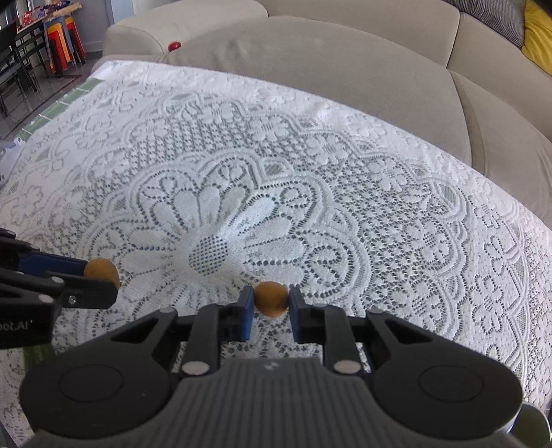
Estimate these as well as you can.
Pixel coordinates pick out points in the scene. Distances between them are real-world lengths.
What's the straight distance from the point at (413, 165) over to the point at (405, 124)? approximately 12.0 cm
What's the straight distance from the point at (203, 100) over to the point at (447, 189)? approximately 34.6 cm
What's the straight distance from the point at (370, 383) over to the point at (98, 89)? approximately 58.7 cm
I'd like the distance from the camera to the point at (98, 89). approximately 37.1 cm
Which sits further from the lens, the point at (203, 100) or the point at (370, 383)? the point at (203, 100)
